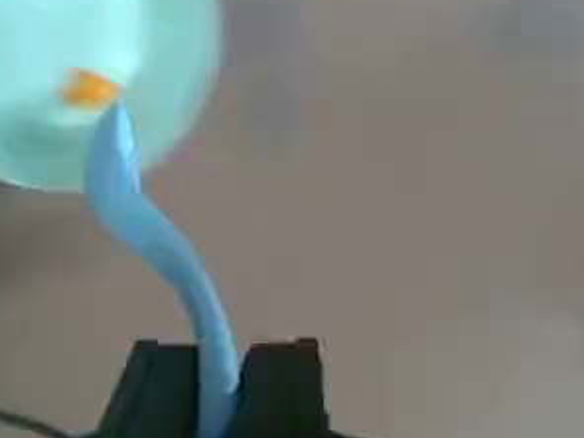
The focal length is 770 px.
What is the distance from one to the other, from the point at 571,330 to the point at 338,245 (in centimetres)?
27.0

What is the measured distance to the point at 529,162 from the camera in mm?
530

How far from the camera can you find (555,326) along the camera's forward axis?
0.603m

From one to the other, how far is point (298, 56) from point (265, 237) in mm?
98

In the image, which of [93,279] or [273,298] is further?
[273,298]

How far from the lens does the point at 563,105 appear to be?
1.759 ft

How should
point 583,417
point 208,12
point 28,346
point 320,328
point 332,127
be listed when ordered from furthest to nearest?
point 583,417, point 320,328, point 332,127, point 28,346, point 208,12

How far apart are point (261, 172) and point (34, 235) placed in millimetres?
120

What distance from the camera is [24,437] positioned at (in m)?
0.361

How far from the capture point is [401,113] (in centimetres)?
44.5

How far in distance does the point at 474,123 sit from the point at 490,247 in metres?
0.093

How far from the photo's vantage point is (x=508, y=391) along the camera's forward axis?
0.588 m

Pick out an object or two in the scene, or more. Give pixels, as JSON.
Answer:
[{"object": "blue spoon", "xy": [176, 253]}]

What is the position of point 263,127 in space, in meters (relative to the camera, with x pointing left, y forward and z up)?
(0.015, 0.390, 0.048)

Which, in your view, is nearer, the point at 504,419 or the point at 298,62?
the point at 298,62

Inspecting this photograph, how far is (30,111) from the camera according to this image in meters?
0.312

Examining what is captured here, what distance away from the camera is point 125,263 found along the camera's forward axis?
0.366m

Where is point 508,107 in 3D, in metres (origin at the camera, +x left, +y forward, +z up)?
(-0.142, 0.500, 0.074)
